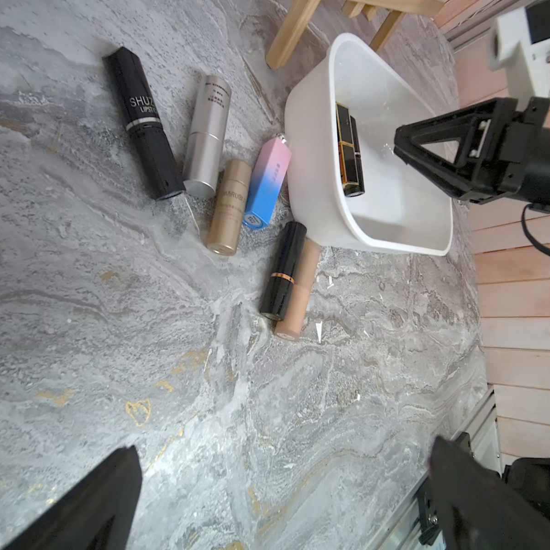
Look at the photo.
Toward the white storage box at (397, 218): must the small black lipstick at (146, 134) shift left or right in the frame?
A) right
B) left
A)
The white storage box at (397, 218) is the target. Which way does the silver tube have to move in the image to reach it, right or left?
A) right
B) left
A)
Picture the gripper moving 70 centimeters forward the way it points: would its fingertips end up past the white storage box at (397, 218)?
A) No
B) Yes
B)
